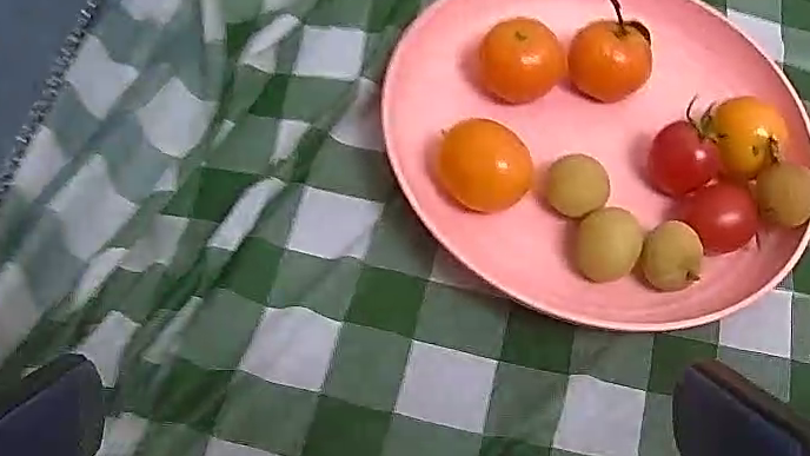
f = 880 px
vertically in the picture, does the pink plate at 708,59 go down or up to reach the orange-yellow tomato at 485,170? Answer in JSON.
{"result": "down"}
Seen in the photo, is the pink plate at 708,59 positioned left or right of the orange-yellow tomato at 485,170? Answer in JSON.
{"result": "right"}
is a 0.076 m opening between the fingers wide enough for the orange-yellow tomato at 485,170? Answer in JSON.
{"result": true}
